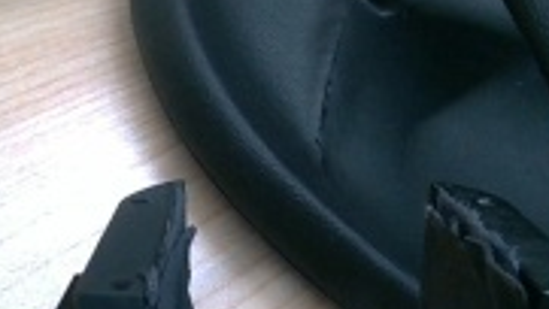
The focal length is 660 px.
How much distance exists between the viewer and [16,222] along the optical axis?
0.427ft

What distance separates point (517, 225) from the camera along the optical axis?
0.289ft

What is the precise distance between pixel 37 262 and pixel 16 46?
5.0 cm

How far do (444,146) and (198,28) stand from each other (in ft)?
0.218

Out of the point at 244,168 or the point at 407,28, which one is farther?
the point at 407,28

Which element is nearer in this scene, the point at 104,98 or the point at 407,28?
the point at 104,98

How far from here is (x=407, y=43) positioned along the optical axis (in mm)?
174

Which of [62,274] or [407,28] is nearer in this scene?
[62,274]

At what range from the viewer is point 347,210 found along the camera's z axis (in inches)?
5.39

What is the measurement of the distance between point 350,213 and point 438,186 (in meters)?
0.036

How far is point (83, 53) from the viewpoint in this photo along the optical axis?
15.2 centimetres

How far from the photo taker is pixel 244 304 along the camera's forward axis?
140 mm

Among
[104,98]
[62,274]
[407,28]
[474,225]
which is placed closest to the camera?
[474,225]

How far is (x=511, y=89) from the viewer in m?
0.181

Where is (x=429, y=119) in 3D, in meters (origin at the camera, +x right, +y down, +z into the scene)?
(0.038, -0.008, 0.167)

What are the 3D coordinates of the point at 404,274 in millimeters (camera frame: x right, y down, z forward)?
(25, 23, 125)

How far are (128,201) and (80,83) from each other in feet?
0.200

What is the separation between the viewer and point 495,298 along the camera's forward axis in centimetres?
8.1

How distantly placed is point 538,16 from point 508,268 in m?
0.063

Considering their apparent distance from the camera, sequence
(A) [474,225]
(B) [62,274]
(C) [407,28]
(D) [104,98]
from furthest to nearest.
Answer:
(C) [407,28]
(D) [104,98]
(B) [62,274]
(A) [474,225]

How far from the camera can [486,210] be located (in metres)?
0.093

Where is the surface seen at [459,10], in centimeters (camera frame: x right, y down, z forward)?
(5.0, -3.8, 18.6)
